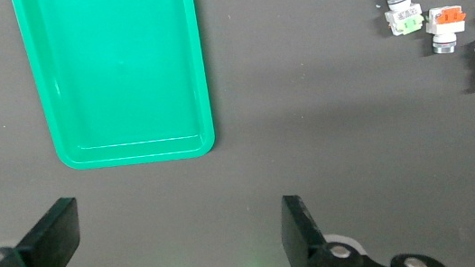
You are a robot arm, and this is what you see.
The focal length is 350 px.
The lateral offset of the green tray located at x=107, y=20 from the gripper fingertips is 13.9cm left.
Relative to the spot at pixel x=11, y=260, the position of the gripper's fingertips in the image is higher.
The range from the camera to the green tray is 53.8cm.
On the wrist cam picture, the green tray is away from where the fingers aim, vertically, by 13.3cm up.
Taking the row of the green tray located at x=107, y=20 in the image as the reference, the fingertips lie below it.
